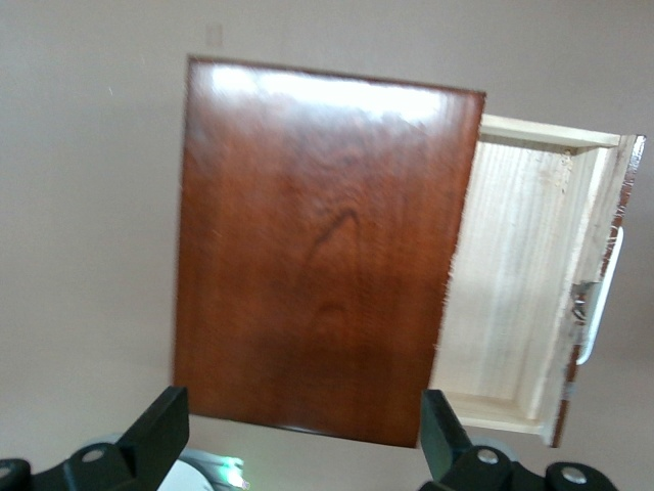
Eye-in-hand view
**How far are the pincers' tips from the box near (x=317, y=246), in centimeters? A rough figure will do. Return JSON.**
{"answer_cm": 20}

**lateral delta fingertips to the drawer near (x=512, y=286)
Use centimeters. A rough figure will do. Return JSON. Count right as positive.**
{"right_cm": 22}

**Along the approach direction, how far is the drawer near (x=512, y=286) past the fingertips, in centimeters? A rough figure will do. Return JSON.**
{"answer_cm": 29}

